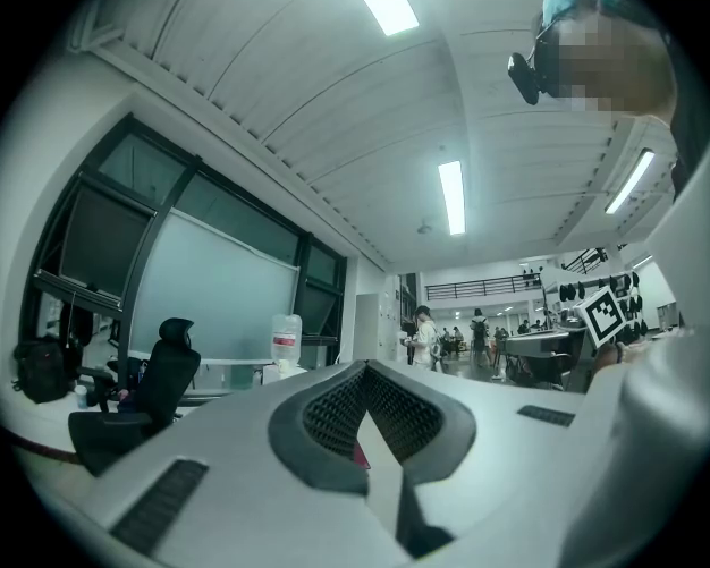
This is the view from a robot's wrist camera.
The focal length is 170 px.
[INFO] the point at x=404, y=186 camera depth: 1.83 m
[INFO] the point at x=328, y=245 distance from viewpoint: 2.79 m
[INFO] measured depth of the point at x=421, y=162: 1.48 m
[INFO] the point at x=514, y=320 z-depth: 3.89 m
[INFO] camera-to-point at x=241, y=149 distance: 1.21 m
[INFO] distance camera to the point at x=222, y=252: 1.47 m
